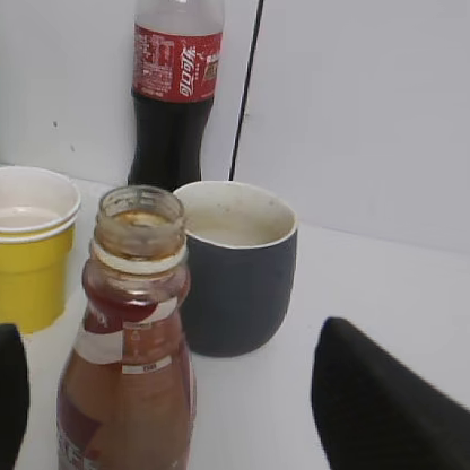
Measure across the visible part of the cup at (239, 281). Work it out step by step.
Physical size ≈ 10.7 cm
Opposite edges: (235, 181), (243, 354)
Size in the image = √((243 - 235)² + (354 - 181)²) = 173 px
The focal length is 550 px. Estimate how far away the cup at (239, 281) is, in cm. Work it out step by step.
Distance from the camera = focal length × physical size / size in the image = 550 × 10.7 / 173 = 34.0 cm
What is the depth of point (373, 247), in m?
0.450
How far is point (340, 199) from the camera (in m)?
0.454
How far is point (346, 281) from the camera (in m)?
0.408
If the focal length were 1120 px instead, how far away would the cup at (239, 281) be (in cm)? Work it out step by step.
Distance from the camera = focal length × physical size / size in the image = 1120 × 10.7 / 173 = 69.3 cm
